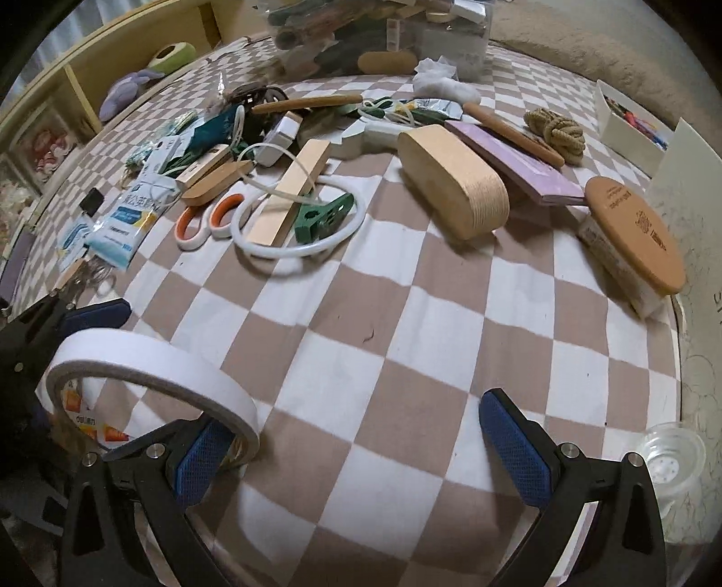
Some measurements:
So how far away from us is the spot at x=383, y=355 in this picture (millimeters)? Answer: about 117 mm
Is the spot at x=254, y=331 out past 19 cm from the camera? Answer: no
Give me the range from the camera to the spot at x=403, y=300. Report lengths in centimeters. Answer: about 13.0 cm
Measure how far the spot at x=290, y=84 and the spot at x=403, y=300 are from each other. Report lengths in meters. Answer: about 0.406 m
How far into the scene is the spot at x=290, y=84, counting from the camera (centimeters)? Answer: about 33.4 cm
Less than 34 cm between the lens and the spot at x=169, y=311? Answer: yes
